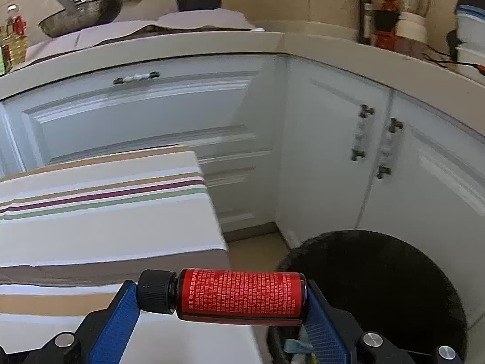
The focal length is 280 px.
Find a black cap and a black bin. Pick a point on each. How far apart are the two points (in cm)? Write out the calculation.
Black cap: at (153, 282), depth ≈ 11.1 cm
Black bin: at (371, 274), depth ≈ 37.3 cm
Difference across the image ≈ 26.9 cm
Depth difference = 37.3 - 11.1 = 26.2 cm
Distance = √(difference across the image² + depth difference²) = √(26.9² + 26.2²) = 37.6 cm
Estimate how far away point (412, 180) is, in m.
0.39
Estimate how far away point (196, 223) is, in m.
0.29
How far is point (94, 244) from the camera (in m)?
0.27
